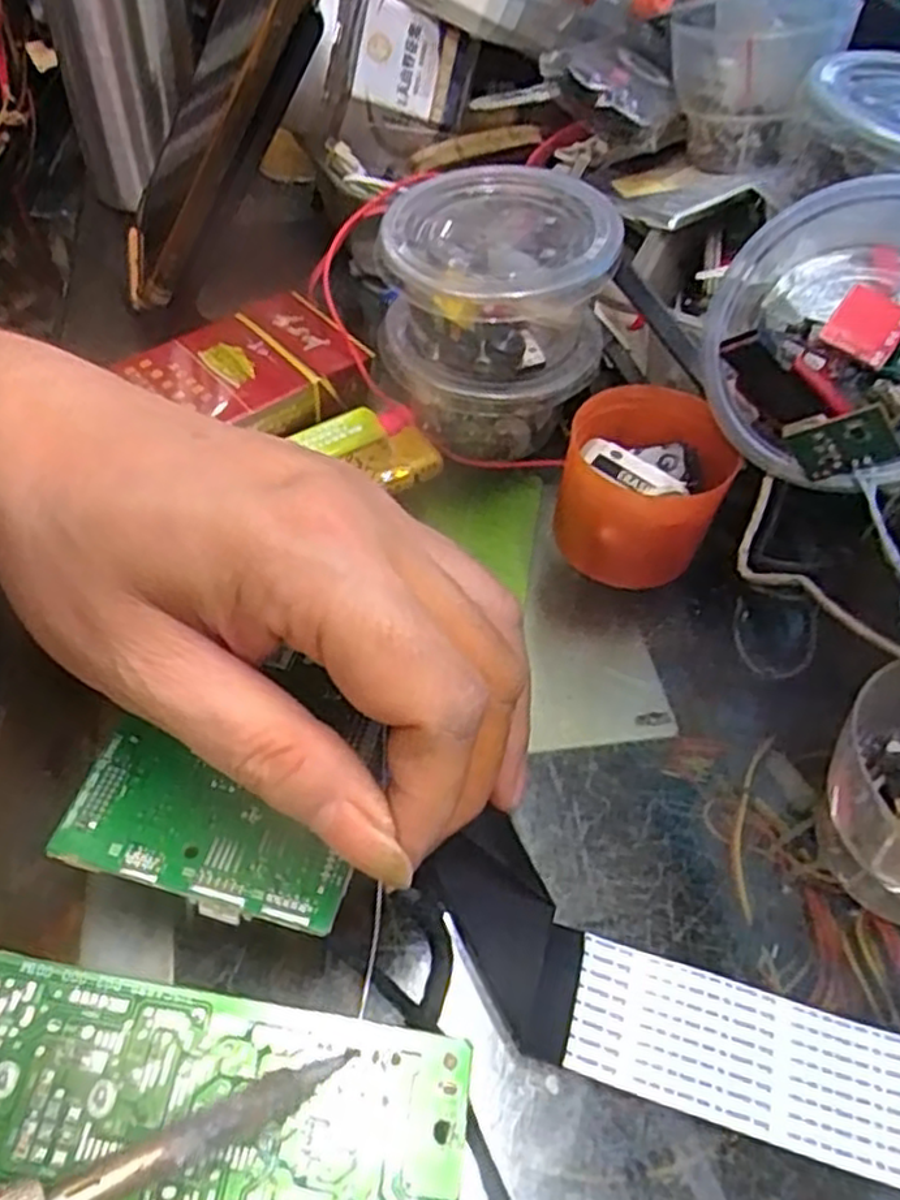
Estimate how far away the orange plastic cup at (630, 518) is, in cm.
27.9
